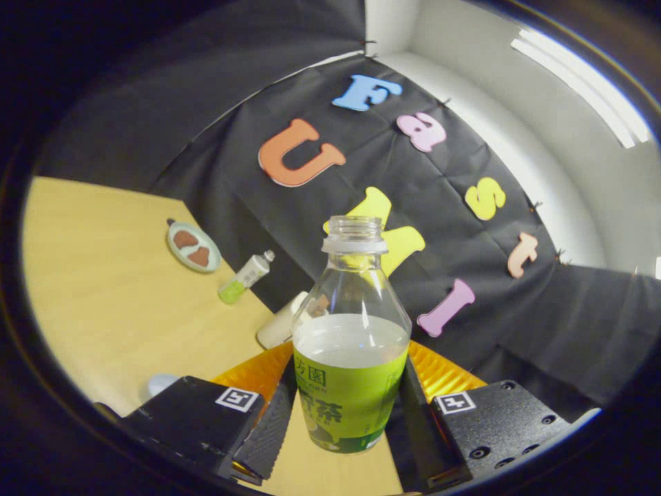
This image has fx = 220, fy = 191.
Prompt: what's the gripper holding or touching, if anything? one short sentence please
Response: it's holding a clear plastic bottle with a green label.

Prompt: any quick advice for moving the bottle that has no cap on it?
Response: keep it upright, don't squeeze hard

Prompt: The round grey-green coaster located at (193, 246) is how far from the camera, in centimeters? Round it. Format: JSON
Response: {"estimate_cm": 64}

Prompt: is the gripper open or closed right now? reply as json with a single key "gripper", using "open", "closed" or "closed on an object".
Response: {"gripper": "closed on an object"}

